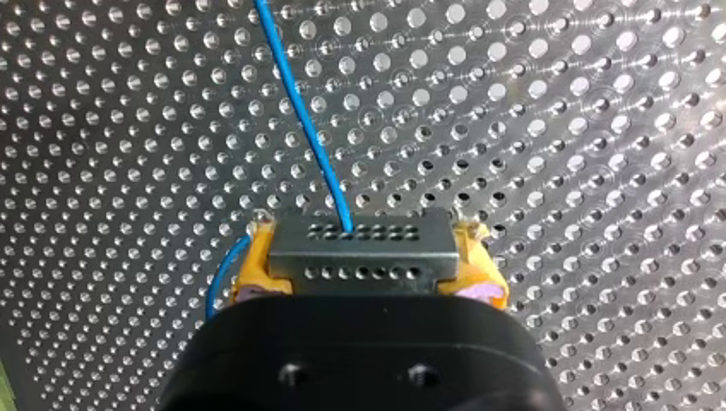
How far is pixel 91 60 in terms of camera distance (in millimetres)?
320

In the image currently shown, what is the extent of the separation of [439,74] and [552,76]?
0.185 feet

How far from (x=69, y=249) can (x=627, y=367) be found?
1.302ft

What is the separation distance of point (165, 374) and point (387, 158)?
268mm

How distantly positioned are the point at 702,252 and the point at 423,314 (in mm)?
254

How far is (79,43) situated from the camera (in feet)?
1.04

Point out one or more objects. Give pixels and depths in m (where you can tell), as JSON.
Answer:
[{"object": "grey metal connector", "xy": [360, 245], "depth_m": 0.116}, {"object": "blue cable", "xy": [298, 103]}]

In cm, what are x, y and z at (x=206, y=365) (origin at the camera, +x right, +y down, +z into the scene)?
(-2.3, 2.3, 7.5)

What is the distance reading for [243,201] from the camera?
0.34 metres

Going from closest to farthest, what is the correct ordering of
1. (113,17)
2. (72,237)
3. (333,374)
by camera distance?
(333,374)
(113,17)
(72,237)

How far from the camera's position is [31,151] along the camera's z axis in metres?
0.36

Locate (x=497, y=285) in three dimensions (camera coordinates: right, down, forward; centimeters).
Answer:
(3.1, 1.7, 11.7)

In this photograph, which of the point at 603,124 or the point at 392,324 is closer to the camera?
the point at 392,324

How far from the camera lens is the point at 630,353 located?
0.31 meters

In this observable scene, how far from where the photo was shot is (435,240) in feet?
0.39

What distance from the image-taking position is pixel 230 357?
0.08m

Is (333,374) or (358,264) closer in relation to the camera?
(333,374)

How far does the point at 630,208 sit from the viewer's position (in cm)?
27.3
